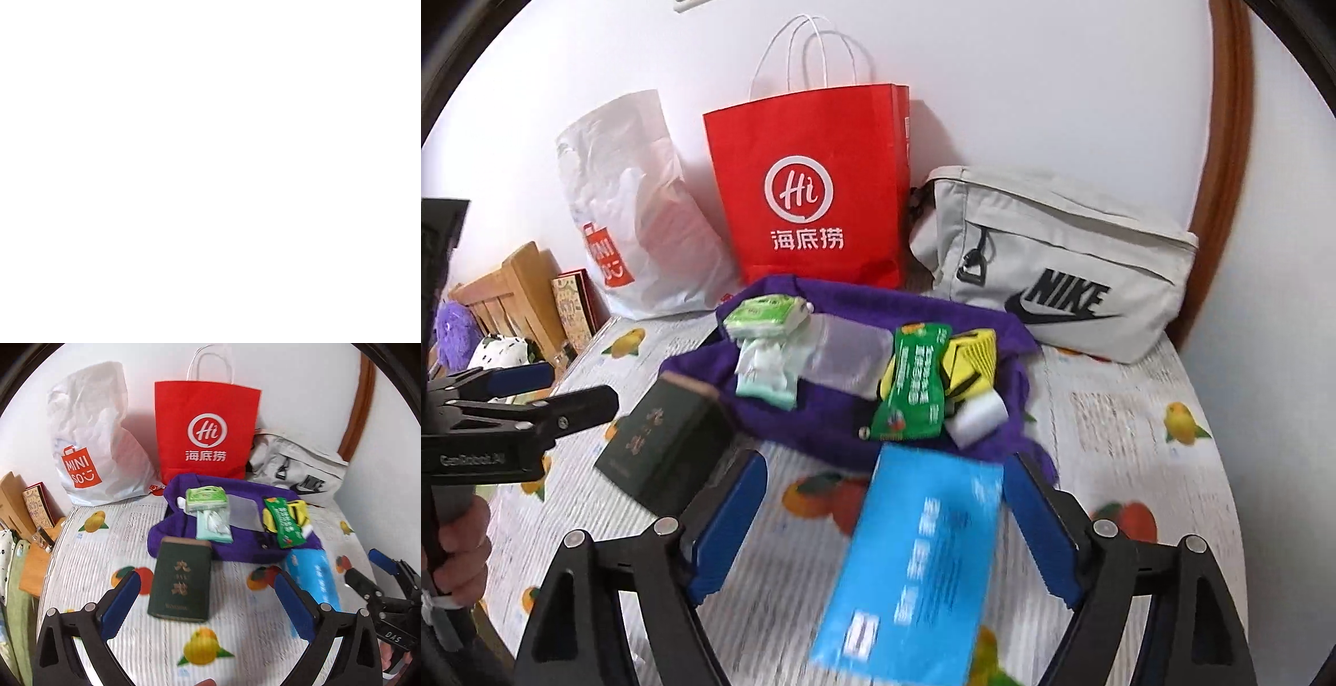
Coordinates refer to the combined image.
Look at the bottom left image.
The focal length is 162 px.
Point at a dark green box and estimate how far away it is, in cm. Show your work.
Location: (180, 580)
Edges: (153, 576), (210, 582)
Size in the image = sqrt((210 - 153)**2 + (582 - 576)**2) = 57 px
True size ~ 7.6 cm
Depth = focal length * true size / size in the image = 162 * 7.6 / 57 = 21.6 cm
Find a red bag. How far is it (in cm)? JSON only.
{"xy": [206, 430], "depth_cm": 31.0}
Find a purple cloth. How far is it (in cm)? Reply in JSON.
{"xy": [231, 548], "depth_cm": 27.2}
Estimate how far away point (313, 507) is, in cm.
43.9
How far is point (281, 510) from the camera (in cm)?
32.2
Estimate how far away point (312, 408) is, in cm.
35.7
